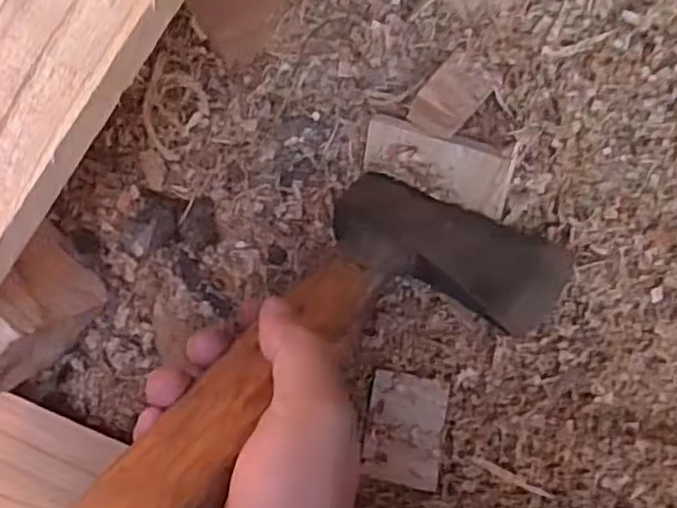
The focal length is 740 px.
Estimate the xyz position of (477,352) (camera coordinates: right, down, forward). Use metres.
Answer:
(0.067, 0.048, 0.363)

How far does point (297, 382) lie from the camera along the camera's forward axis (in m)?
0.25

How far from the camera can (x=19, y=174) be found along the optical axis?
263 millimetres

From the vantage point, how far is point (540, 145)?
355 mm

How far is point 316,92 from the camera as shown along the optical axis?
39.6 cm

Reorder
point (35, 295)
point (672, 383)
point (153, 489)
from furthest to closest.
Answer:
point (672, 383)
point (35, 295)
point (153, 489)

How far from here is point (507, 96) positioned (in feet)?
1.16

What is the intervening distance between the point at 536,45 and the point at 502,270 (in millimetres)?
115

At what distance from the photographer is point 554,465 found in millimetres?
351

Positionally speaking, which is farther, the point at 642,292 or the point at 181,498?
the point at 642,292

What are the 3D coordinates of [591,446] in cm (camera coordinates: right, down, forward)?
(11.7, 8.9, 34.9)

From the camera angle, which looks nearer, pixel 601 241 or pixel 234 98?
pixel 601 241

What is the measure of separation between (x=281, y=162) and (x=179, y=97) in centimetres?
6.6

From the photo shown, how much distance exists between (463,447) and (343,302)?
0.11 metres

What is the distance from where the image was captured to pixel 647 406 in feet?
1.24

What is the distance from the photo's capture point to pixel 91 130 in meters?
0.27

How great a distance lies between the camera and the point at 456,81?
13.96 inches

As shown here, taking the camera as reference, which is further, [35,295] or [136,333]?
[136,333]

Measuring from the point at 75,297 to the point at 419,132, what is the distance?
7.33 inches

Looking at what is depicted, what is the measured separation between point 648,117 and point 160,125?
250mm

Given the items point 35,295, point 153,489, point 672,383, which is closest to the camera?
point 153,489

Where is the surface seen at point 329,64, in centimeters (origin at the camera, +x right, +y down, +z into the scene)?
(-0.5, -10.2, 39.9)

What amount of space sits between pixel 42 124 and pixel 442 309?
204 millimetres
